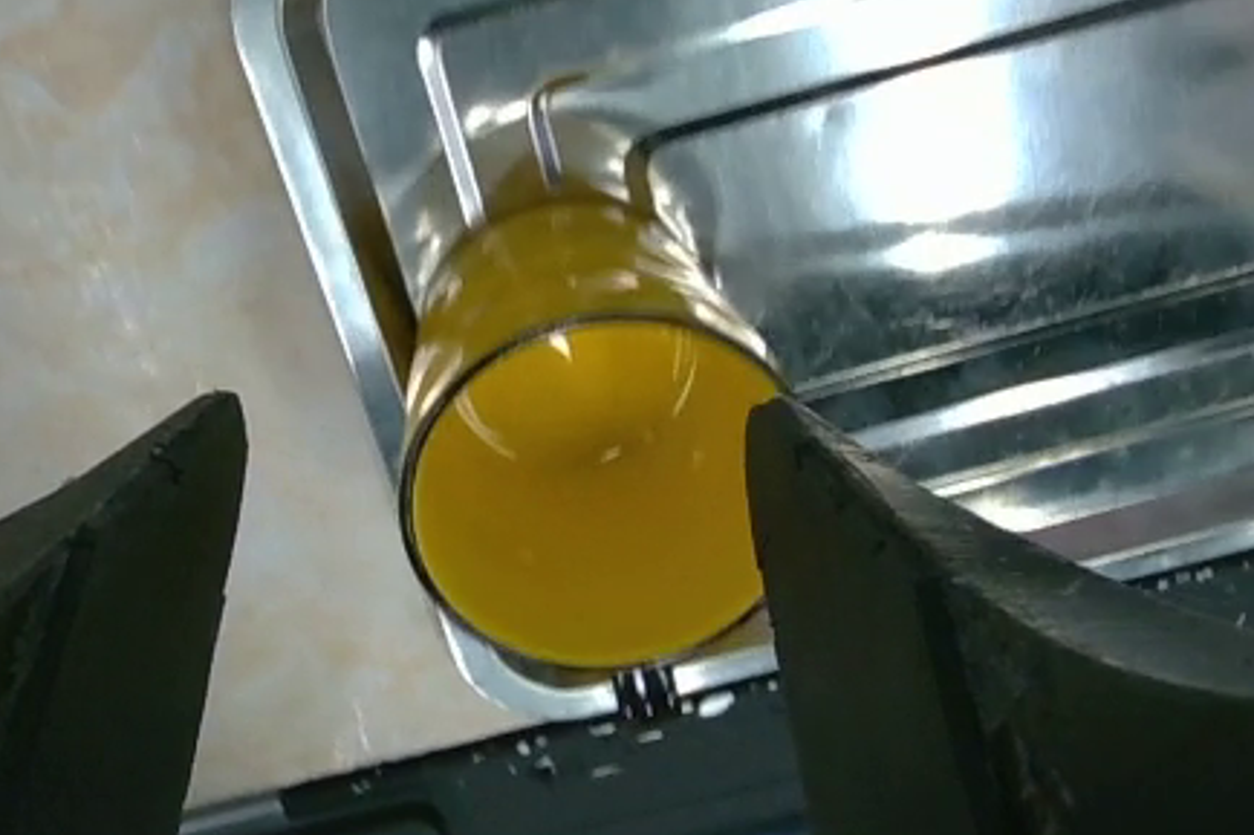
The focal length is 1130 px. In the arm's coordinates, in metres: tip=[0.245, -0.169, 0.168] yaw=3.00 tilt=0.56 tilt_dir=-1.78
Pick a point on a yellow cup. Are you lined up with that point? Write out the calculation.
Yellow cup: pixel (585, 377)
Where the gripper would land: (479, 168)
Error right in the image ≈ 0.028 m
Error up in the image ≈ -0.057 m
Image right, in the arm's axes = (cos(yaw), sin(yaw)) = (cos(3.00), sin(3.00)) = (-0.990, 0.141)
Image up, in the arm's axes = (-sin(yaw), cos(yaw)) = (-0.141, -0.990)
Move = error right * image right + error up * image up = 0.028 * (-0.990, 0.141) + (-0.057) * (-0.141, -0.990) = (-0.020, 0.060) m
Goal = tip + move = (0.245, -0.169) + (-0.020, 0.060) = (0.225, -0.109) m
Length of the move = sqrt((-0.020)^2 + 0.060^2) = 0.063 m
Lined up (within 0.02 m)? 0.063 >= 0.02, so no
